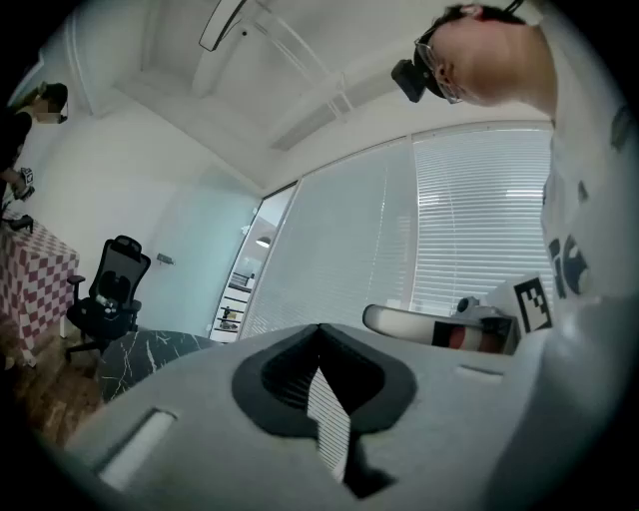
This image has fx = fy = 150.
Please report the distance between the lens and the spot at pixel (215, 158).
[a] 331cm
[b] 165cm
[b] 165cm
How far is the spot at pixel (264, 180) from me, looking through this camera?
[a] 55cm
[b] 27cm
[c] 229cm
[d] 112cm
[c] 229cm
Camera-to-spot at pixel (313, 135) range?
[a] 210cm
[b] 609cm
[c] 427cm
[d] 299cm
[a] 210cm
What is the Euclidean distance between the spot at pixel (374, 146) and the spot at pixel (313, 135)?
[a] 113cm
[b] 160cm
[b] 160cm
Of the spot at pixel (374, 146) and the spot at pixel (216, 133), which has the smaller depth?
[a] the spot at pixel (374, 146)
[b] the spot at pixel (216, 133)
[a] the spot at pixel (374, 146)
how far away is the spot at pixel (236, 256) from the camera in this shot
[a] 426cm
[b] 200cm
[b] 200cm
